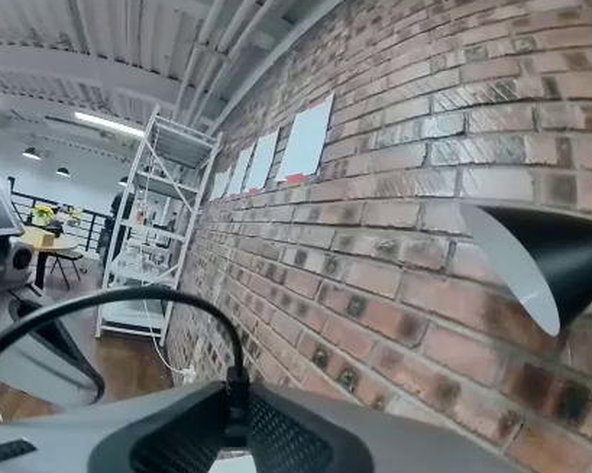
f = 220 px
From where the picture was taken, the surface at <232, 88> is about 2.372 meters away.
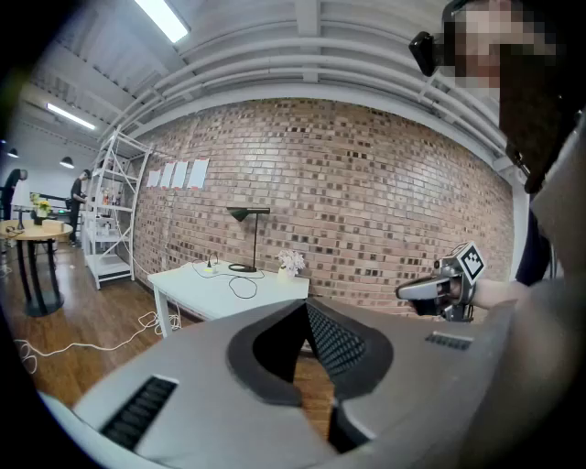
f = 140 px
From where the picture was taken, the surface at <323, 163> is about 0.998 meters away.
